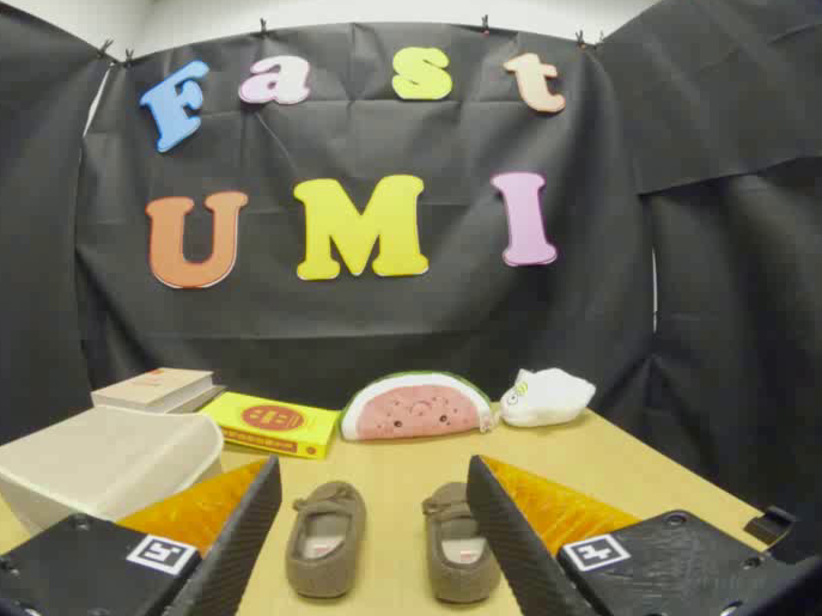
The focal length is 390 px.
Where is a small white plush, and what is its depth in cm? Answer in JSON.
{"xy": [547, 397], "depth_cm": 68.3}
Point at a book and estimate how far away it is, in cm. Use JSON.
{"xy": [159, 389], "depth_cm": 68.2}
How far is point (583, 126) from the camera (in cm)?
103.9
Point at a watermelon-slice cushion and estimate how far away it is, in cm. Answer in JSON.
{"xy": [418, 408], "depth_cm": 69.9}
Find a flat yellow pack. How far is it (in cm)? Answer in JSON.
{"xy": [271, 424], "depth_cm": 67.2}
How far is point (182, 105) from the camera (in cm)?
106.2
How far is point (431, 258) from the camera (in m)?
1.05
